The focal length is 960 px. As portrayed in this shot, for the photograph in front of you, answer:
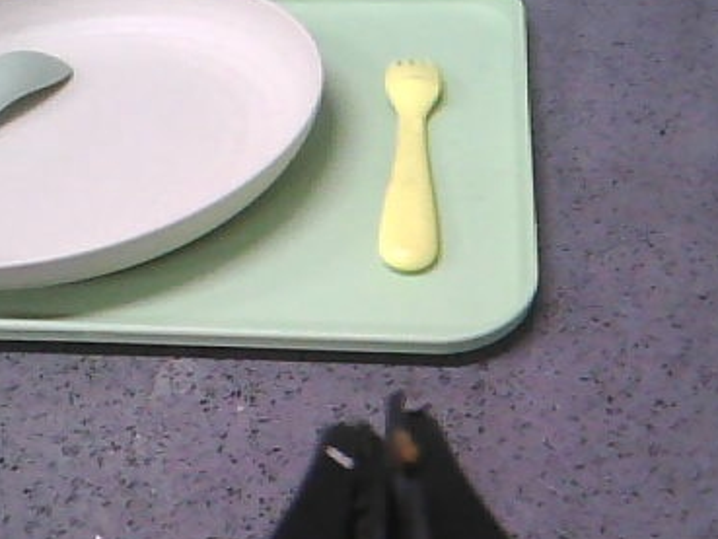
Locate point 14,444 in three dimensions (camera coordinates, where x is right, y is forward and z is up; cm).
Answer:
(-10.9, 30.7, -5.5)

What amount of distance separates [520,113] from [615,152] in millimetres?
45

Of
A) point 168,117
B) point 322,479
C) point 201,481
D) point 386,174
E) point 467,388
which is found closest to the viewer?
point 322,479

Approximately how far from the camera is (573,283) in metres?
0.35

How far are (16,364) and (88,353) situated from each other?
2.4 cm

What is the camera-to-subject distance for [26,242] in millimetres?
378

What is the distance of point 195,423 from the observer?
30.9 centimetres

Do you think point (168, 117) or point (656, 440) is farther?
point (168, 117)

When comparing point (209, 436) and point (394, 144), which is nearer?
point (209, 436)

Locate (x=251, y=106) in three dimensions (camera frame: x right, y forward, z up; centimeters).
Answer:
(-5.0, 44.3, 7.6)

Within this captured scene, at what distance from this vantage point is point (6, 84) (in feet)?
1.45

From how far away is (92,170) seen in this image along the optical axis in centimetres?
41.0

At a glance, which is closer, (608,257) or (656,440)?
(656,440)

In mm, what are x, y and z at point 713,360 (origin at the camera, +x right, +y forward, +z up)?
(115, 314, -30)

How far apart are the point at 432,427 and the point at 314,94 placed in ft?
0.99

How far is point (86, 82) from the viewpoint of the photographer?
0.46 meters

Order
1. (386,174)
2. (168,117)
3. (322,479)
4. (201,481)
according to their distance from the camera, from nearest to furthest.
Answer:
(322,479) → (201,481) → (386,174) → (168,117)

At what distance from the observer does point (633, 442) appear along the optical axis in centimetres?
29.2

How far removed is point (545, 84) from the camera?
1.472ft

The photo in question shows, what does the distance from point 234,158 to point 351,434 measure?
31.7 centimetres

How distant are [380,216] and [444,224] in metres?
0.03

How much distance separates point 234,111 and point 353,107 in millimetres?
55

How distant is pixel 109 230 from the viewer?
381mm
